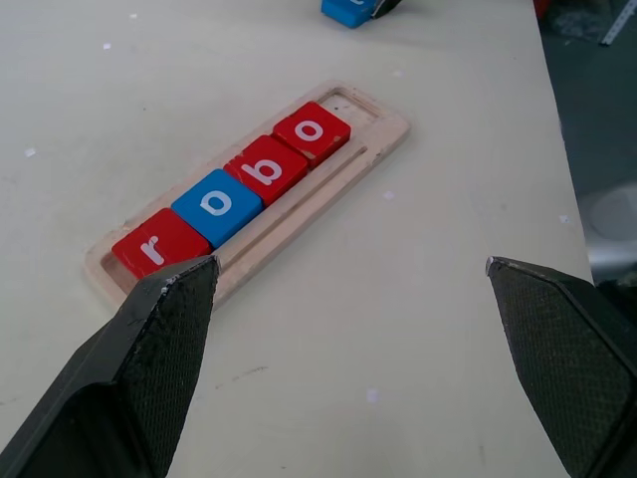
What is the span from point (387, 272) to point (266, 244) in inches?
2.16

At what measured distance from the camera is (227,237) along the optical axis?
0.172 meters

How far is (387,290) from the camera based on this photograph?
169mm

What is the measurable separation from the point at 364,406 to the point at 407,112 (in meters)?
0.162

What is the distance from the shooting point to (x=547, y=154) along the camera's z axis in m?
0.213

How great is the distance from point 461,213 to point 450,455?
0.107 metres

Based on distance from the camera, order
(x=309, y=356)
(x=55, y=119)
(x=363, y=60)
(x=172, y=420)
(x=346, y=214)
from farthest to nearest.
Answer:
(x=363, y=60) > (x=55, y=119) > (x=346, y=214) > (x=309, y=356) > (x=172, y=420)

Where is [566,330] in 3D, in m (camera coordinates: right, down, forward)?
(0.045, 0.016, 0.070)

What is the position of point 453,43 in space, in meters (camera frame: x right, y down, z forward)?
(0.091, -0.133, 0.262)

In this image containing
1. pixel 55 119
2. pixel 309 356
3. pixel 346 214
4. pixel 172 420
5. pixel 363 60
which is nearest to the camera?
pixel 172 420

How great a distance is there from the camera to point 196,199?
0.584ft

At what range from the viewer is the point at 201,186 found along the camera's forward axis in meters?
0.182

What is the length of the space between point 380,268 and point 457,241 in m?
0.040

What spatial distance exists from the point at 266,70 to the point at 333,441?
20.7cm

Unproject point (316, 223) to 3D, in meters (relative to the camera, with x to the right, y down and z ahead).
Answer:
(-0.001, -0.008, 0.186)

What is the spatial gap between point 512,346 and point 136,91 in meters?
0.232

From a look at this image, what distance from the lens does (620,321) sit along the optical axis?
6.5cm

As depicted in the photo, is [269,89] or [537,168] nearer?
[537,168]

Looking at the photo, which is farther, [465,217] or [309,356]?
[465,217]

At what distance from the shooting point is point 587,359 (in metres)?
0.064

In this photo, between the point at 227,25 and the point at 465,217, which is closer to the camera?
the point at 465,217

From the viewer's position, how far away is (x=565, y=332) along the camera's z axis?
7.0 cm

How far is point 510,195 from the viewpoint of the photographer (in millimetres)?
198
